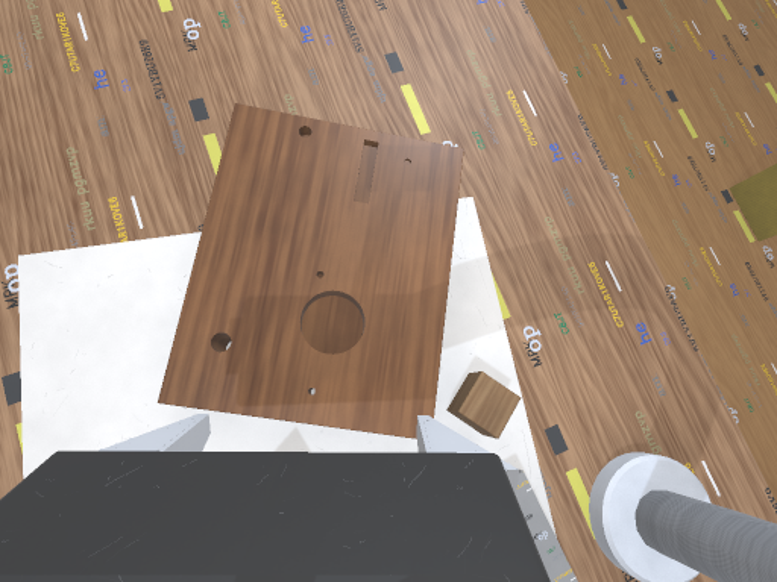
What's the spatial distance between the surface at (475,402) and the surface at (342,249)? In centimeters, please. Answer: ~14 centimeters
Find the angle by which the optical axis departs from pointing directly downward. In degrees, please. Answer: ~15°
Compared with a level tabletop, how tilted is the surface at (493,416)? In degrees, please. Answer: ~0°
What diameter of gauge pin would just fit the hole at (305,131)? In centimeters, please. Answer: ~1 centimeter
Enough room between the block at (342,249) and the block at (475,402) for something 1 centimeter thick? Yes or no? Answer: yes
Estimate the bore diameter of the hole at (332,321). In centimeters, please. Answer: ~4 centimeters
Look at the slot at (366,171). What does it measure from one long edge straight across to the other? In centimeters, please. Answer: ~1 centimeter
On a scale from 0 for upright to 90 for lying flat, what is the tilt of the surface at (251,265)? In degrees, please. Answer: ~90°
